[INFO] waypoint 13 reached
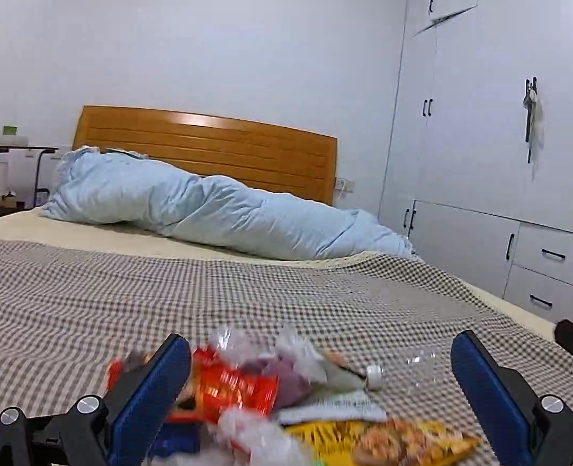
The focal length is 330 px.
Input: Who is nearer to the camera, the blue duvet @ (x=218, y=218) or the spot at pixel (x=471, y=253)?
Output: I'd say the blue duvet @ (x=218, y=218).
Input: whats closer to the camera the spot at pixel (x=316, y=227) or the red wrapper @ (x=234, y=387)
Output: The closer one is the red wrapper @ (x=234, y=387).
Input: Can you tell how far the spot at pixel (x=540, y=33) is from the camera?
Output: I'd say 39.3 inches.
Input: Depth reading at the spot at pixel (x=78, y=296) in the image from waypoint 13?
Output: 19.5 inches.
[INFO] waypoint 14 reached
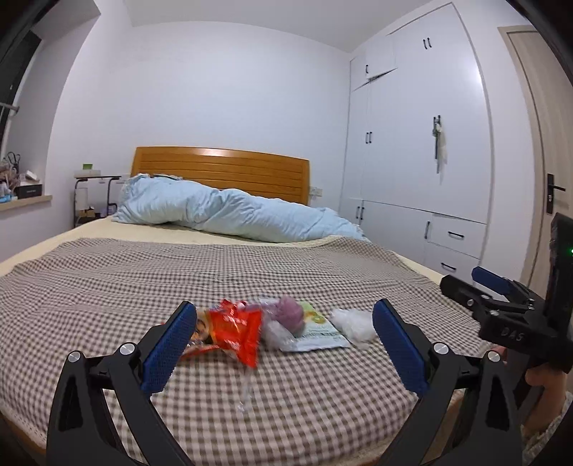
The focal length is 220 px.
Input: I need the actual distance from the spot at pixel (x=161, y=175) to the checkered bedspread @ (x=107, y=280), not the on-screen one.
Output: Around 63.7 inches.
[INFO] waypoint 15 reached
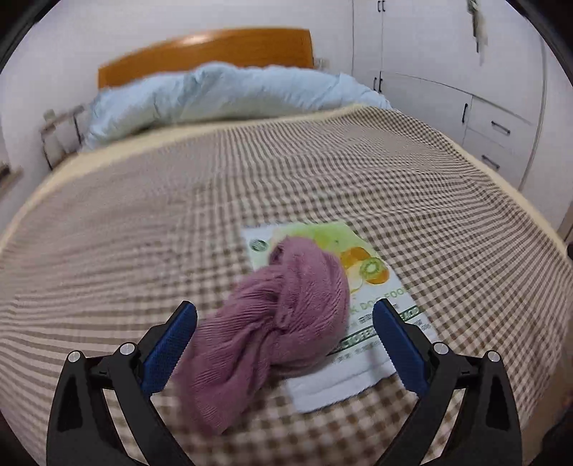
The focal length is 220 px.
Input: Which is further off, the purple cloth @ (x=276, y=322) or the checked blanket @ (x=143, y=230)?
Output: It's the checked blanket.
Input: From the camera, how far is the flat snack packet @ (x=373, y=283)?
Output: Looks like 7.0 inches.
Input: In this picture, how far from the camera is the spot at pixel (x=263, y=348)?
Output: Around 4.1 inches.
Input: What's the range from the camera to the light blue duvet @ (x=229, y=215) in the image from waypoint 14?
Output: The light blue duvet @ (x=229, y=215) in the image from waypoint 14 sits about 40.4 inches away.
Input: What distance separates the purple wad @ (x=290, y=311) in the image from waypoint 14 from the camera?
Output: 13.6 inches from the camera.
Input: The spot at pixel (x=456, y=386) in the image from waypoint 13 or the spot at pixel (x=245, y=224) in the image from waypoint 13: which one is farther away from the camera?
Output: The spot at pixel (x=245, y=224) in the image from waypoint 13 lies farther out.
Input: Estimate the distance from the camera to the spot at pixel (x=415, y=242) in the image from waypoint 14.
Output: The depth is 55.0 inches.
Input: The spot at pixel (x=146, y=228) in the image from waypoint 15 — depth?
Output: 9.7 inches, roughly.
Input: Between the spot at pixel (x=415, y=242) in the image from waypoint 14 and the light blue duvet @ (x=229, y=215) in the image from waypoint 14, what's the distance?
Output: My estimate is 50.5 inches.
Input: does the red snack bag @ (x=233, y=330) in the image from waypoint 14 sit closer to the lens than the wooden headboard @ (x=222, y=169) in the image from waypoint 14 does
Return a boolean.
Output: True
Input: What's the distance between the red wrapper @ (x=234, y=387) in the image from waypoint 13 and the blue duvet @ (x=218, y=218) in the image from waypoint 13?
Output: Roughly 31.4 inches.
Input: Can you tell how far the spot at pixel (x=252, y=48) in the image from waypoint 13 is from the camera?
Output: 78.8 inches, roughly.
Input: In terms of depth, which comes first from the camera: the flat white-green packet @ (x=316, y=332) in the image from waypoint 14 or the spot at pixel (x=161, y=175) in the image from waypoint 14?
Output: The flat white-green packet @ (x=316, y=332) in the image from waypoint 14 sits closer.
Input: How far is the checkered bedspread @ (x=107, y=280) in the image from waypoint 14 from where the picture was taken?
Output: 16.4 inches from the camera.
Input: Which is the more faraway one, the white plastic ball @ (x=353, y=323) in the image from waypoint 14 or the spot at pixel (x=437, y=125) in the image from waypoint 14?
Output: The spot at pixel (x=437, y=125) in the image from waypoint 14 is deeper.
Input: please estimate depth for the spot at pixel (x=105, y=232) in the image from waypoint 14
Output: The depth is 32.3 inches.
